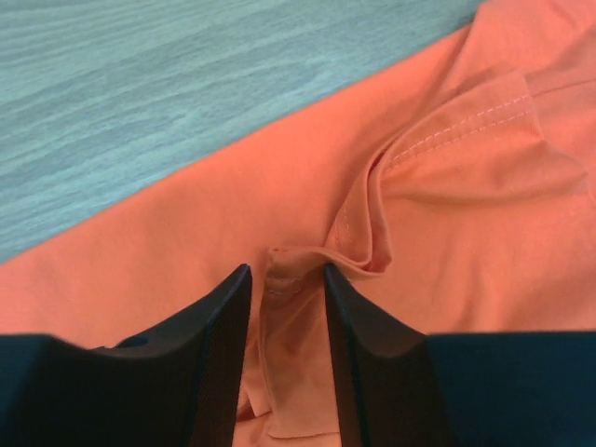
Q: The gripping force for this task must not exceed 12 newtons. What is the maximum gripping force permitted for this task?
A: The maximum permitted gripping force is 12 newtons.
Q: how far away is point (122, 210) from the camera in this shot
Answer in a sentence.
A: The depth is 165 mm.
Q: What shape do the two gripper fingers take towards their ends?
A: Tapered to narrow tips
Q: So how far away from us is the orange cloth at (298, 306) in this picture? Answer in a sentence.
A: That's 159 mm.
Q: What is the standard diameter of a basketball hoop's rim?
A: 18 inches (about 46 cm)
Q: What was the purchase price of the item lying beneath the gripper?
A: The price cannot be determined from the photo.
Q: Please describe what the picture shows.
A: Two dark gripper fingers are positioned over a rumpled orange cloth with a stitched hem, which lies on a blue-grey surface with a wood-grain pattern.
